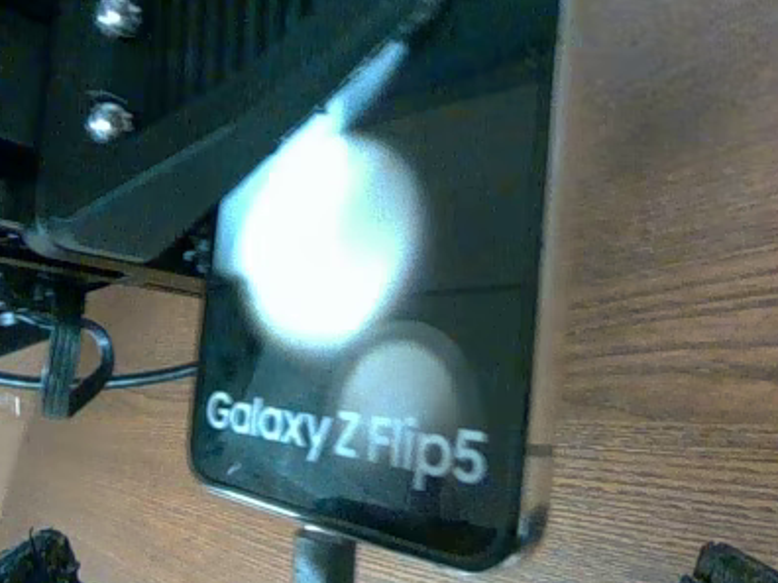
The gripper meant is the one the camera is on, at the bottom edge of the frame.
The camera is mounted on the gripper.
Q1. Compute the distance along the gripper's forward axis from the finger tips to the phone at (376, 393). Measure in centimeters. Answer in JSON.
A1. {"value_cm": 1.0}

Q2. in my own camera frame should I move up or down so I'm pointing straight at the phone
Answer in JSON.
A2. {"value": "up"}

